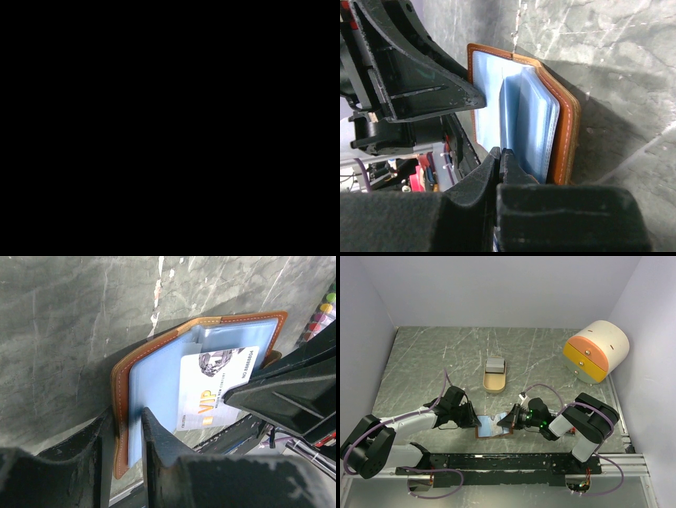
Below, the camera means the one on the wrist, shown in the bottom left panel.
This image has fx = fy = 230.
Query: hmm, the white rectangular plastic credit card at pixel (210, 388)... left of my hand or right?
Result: Right
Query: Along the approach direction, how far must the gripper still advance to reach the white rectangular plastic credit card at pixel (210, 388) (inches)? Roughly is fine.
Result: Approximately 1 inch
